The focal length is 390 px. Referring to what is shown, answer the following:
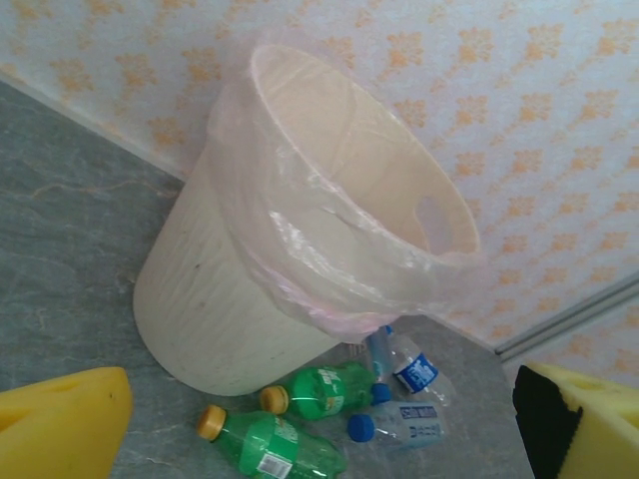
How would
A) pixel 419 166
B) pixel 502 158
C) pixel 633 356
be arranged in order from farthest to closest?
pixel 633 356, pixel 502 158, pixel 419 166

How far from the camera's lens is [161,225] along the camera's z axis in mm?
540

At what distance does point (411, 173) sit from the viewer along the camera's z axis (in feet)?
1.514

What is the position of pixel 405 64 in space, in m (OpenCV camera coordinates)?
(0.128, -0.248, 0.549)

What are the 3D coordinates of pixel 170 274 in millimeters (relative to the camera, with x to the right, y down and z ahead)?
(-134, 32, 363)

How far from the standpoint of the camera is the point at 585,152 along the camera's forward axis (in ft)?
2.081

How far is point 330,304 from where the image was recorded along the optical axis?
0.957ft

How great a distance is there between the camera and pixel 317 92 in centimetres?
43.3

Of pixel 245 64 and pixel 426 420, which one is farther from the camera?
pixel 426 420

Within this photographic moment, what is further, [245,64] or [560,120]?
[560,120]

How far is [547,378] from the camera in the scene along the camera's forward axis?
80 millimetres

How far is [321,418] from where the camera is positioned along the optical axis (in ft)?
1.550

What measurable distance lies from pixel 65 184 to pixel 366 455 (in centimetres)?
51.8

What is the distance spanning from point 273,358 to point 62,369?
0.193 m

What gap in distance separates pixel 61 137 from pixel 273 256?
0.430 meters

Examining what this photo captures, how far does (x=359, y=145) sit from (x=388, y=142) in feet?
0.115

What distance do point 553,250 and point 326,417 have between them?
0.573 m

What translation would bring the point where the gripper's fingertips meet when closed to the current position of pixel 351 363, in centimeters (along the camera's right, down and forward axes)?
(4.9, 13.3, 43.9)

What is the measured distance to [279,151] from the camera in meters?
0.244

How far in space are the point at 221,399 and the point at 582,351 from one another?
0.807 meters

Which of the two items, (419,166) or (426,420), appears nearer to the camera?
(419,166)

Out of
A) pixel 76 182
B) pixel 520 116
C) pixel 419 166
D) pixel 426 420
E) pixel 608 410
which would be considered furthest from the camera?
pixel 520 116

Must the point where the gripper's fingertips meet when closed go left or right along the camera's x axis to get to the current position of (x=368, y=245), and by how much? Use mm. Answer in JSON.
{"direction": "right", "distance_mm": 34}

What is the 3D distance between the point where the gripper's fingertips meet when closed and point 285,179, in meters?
0.168

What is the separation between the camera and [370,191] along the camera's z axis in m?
0.491

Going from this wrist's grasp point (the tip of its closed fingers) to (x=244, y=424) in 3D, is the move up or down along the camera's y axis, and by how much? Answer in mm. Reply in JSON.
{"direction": "down", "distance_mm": 147}

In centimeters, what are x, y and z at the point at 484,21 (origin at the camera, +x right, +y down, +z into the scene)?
(22.4, -28.8, 51.2)
